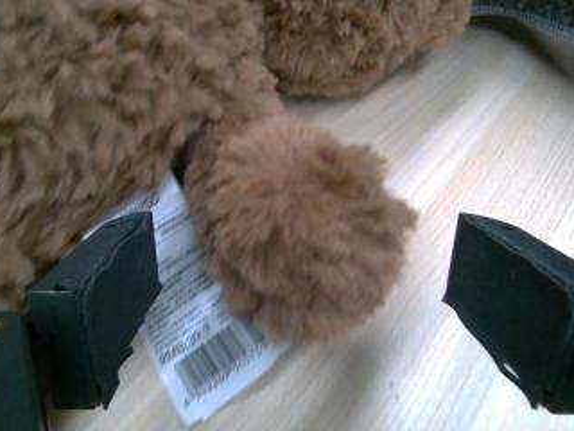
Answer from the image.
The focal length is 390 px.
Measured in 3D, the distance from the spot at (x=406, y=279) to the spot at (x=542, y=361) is 7 cm.
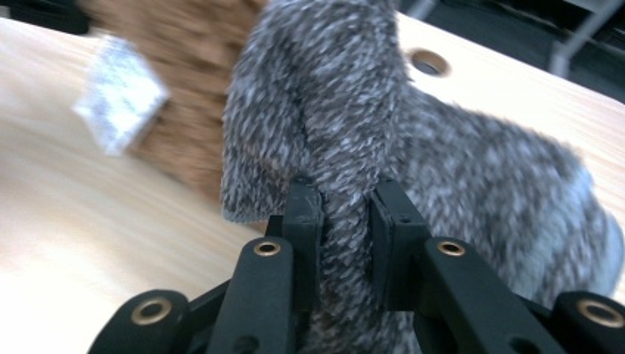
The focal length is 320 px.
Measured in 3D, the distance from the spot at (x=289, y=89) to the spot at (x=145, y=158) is 19 cm.
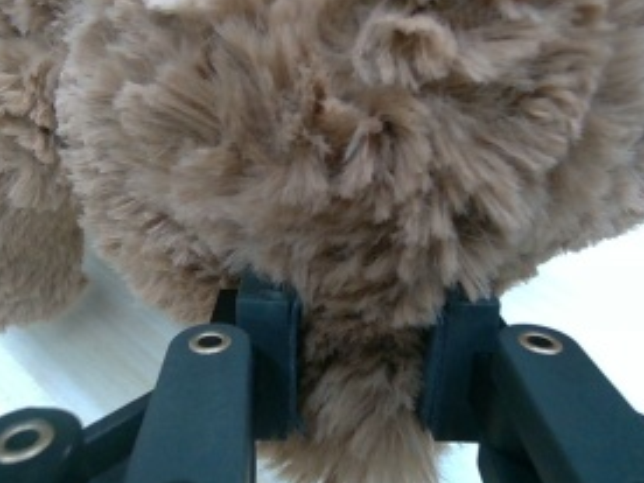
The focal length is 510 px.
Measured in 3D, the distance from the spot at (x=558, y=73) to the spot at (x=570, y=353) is 4 cm.
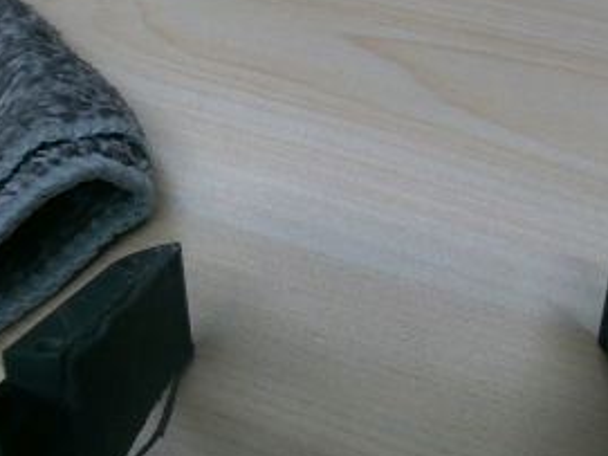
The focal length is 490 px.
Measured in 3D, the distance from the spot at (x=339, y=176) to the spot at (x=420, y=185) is 2 cm.
